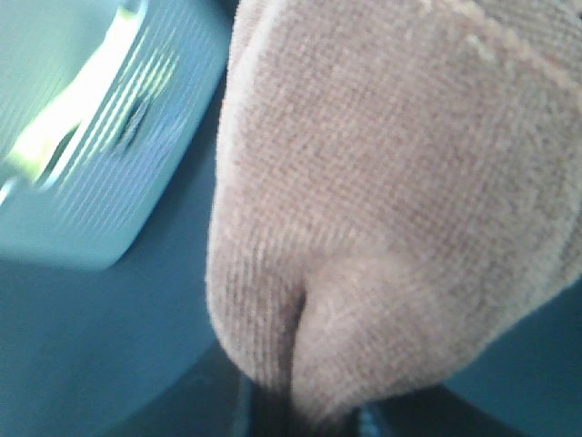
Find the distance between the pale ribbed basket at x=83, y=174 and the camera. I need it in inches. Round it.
21in
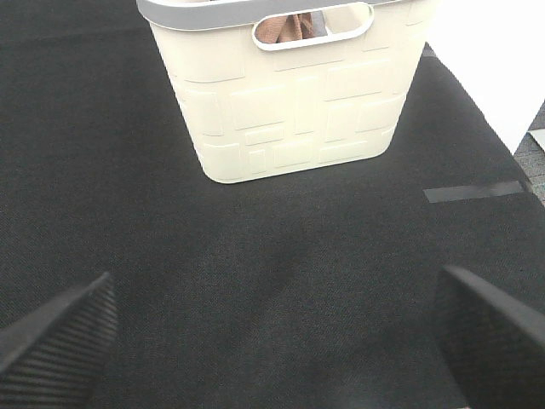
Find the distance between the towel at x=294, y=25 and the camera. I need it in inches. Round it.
19in
